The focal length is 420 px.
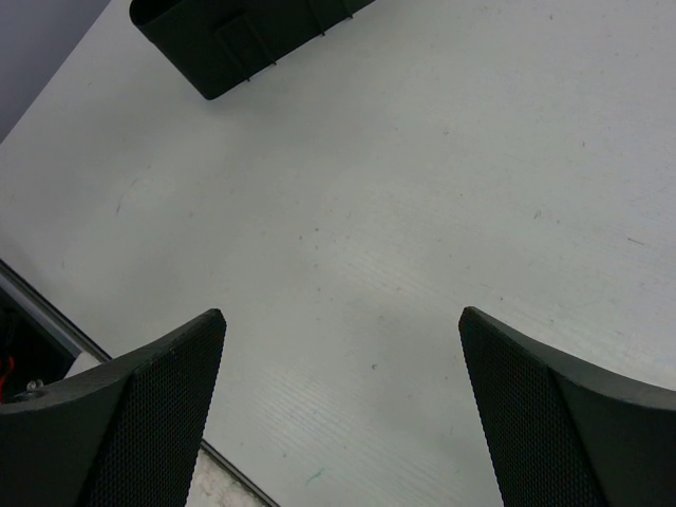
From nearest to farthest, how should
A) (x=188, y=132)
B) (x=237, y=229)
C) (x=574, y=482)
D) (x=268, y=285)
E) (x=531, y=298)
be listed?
(x=574, y=482)
(x=531, y=298)
(x=268, y=285)
(x=237, y=229)
(x=188, y=132)

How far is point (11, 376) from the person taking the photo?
375mm

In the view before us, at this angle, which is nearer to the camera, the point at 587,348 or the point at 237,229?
the point at 587,348

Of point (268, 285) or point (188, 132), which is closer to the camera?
point (268, 285)

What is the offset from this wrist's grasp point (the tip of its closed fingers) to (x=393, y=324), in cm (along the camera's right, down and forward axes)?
(3.6, 2.9, 15.4)

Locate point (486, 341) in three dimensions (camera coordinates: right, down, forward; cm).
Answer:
(4.2, 2.5, 12.5)

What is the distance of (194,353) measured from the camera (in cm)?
11.9

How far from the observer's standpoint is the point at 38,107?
1.790 ft

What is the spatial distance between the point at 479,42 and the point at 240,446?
0.389 metres

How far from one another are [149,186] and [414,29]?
1.011 feet

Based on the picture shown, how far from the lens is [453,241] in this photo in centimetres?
31.0

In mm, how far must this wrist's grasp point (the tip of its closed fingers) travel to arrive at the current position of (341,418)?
171

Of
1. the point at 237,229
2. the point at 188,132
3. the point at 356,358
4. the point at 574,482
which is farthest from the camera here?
the point at 188,132

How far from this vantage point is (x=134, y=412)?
8.6 cm

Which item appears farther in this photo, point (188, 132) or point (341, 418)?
point (188, 132)

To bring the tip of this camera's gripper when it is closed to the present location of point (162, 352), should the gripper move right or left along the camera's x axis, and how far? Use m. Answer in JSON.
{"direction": "left", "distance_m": 0.045}

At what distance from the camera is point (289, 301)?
1.100 feet

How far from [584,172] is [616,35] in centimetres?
12.6

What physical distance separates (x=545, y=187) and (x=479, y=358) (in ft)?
0.715

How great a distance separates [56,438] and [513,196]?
0.307 meters

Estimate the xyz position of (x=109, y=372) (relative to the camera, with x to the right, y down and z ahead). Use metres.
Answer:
(-0.052, 0.025, 0.090)

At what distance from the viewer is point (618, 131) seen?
300 millimetres

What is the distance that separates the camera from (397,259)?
12.58 inches

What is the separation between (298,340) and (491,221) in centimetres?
17.1

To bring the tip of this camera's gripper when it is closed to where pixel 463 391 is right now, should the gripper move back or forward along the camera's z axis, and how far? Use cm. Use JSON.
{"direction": "forward", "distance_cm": 12.5}

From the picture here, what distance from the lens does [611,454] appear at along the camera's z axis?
0.217ft

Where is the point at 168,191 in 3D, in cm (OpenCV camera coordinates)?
(-18.0, -6.9, 41.9)
